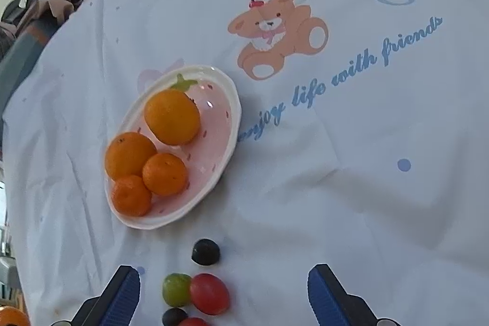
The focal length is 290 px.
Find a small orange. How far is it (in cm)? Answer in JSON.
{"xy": [170, 114], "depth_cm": 28.3}
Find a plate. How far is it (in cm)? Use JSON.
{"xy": [207, 154], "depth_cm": 30.0}
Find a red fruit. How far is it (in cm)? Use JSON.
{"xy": [210, 297], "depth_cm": 22.4}
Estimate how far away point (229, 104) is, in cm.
28.5
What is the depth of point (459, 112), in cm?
15.5
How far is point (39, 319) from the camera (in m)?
0.348
